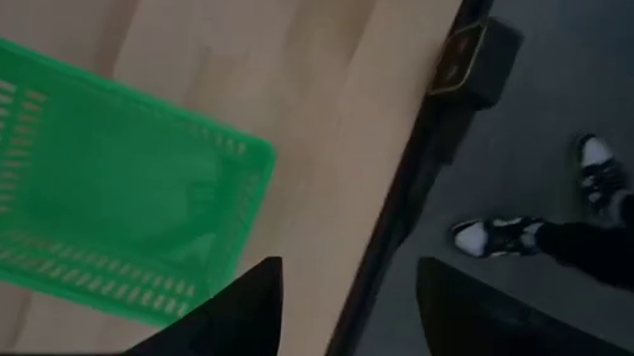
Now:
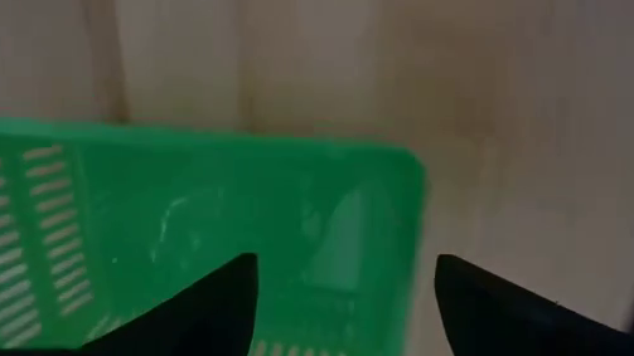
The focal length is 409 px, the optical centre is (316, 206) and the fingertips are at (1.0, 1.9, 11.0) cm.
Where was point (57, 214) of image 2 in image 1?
[21, 137]
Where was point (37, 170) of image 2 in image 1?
[30, 104]
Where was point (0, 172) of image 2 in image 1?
[13, 95]
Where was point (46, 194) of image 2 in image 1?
[24, 121]
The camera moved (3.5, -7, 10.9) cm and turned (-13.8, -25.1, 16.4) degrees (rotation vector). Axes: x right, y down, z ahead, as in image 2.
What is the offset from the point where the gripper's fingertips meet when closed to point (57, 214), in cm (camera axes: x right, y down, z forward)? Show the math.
In image 1: (21, 137)
Lens distortion: small
Without the rotation = (21, 137) rotated by (13.8, 25.1, -16.4) degrees = (212, 106)
Shift in x = 212 - 57 = 155 px
Pixels from centre = 212 - 316 = -104 px
Depth = (focal length * move right - pixels from centre * move ahead) / shift = (409 * 3.5 - (-104) * 10.9) / 155 = (1431.5 - (-1133.6)) / 155 = 2565.1 / 155 = 16.5 cm
Right of the camera ~ -10.6 cm
Down from the camera ~ 0.3 cm
Offset = (right, down, depth) - fingertips = (-10.6, 0.3, 16.5) - (1.0, 1.9, 11.0) = (-11.6, -1.6, 5.5) cm
Would the fingertips close on that exact spot? no
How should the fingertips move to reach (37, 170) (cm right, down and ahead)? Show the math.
In image 1: (30, 104)
Lens distortion: small
Without the rotation = (30, 104) rotated by (13.8, 25.1, -16.4) degrees = (207, 75)
Shift in x = 207 - 37 = 170 px
Pixels from centre = 207 - 316 = -109 px
Depth = (focal length * move right - pixels from centre * move ahead) / shift = (409 * 3.5 - (-109) * 10.9) / 170 = (1431.5 - (-1188.1)) / 170 = 2619.6 / 170 = 15.4 cm
Right of the camera = (x - centre x) * depth / focal length = (37 - 316) * 15.4 / 409 = -10.5 cm
Down from the camera = (y - centre y) * depth / focal length = (170 - 206) * 15.4 / 409 = -1.4 cm
Offset = (right, down, depth) - fingertips = (-10.5, -1.4, 15.4) - (1.0, 1.9, 11.0) = (-11.5, -3.3, 4.4) cm
Would the fingertips close on that exact spot? no
